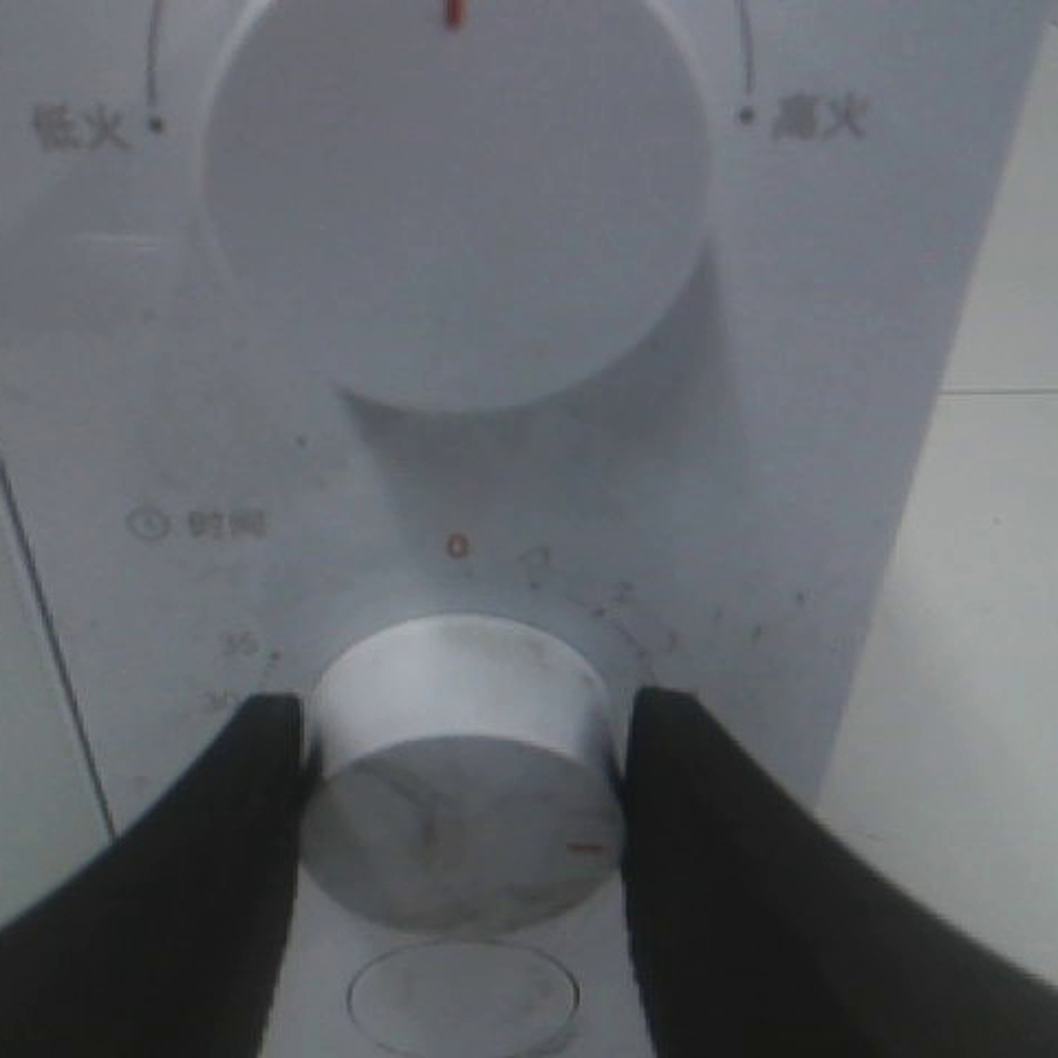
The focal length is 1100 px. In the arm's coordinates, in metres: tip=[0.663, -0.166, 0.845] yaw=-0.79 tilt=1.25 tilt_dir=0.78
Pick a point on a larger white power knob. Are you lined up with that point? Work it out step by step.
Larger white power knob: at (457, 199)
Spot straight below the gripper: (461, 770)
Error right in the image ≈ -0.001 m
Error up in the image ≈ 0.004 m
Image right, in the arm's axes = (cos(yaw), sin(yaw)) = (cos(-0.79), sin(-0.79)) = (0.704, -0.710)
Image up, in the arm's axes = (-sin(yaw), cos(yaw)) = (0.710, 0.704)
Move = error right × image right + error up × image up = -0.001 × (0.704, -0.710) + 0.004 × (0.710, 0.704) = (0.002, 0.004) m
Goal = tip + move = (0.663, -0.166) + (0.002, 0.004) = (0.665, -0.162) m
Distance to move = √(0.002² + 0.004²) = 0.004 m
Lined up (within 0.02 m)? 0.004 < 0.02, so yes
